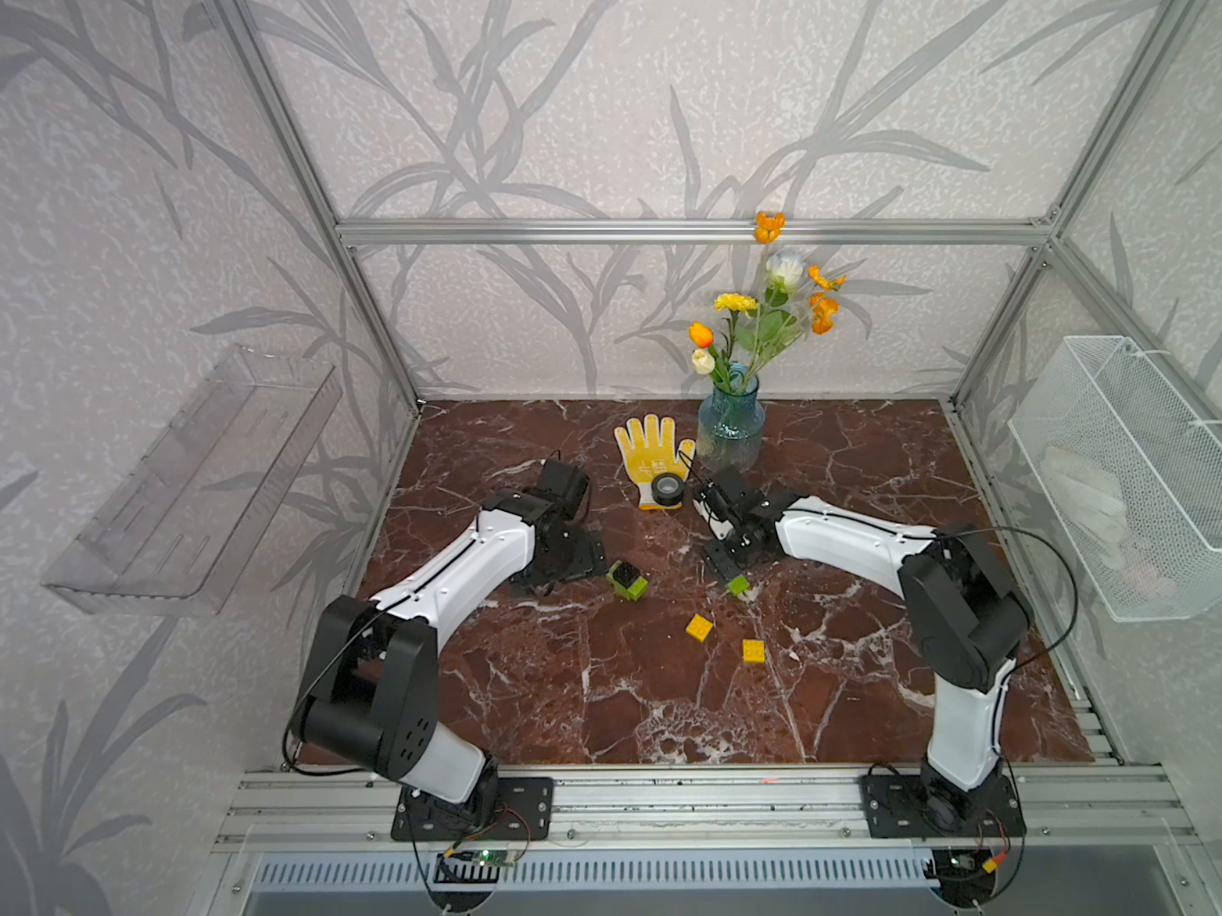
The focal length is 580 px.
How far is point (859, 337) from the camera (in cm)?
116.8
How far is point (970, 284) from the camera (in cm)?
107.5
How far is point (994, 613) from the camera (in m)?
0.521
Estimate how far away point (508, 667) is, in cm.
87.7
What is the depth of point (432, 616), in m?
0.472
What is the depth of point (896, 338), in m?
1.168
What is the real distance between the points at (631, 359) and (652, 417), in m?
0.129
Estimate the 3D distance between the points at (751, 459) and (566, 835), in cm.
67.9
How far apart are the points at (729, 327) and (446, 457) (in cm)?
60.8
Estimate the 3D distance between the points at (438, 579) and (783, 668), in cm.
57.1
